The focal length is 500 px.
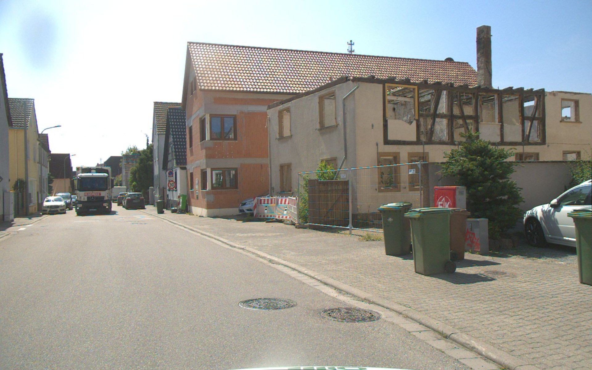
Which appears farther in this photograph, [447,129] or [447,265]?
[447,129]

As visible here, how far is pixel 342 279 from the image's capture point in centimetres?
822

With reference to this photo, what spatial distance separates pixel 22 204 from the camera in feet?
128

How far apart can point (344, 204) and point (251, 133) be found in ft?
40.7

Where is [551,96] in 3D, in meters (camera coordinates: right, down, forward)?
(11.74, -3.79, 23.34)

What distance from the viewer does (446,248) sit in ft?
27.7

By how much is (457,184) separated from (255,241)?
20.3 ft

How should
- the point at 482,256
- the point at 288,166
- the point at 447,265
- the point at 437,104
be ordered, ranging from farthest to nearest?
the point at 288,166, the point at 437,104, the point at 482,256, the point at 447,265

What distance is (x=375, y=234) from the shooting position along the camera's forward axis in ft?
49.6

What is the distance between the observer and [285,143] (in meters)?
24.0

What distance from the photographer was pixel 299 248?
12.7 metres

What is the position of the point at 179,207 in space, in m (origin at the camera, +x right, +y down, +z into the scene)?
(-8.81, 1.78, 36.16)

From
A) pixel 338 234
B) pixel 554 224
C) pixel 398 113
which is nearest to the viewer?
pixel 554 224

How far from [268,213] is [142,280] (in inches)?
600

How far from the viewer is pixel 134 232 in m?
19.3

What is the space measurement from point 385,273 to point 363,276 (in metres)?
0.42

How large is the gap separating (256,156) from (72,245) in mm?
15992

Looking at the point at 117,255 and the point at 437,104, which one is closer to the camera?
the point at 117,255

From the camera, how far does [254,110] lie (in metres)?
29.7

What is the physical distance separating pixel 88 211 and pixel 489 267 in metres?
34.8

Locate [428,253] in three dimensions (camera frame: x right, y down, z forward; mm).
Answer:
(2163, 1148, 8424)

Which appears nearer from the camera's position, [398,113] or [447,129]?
[447,129]

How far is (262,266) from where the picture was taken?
393 inches
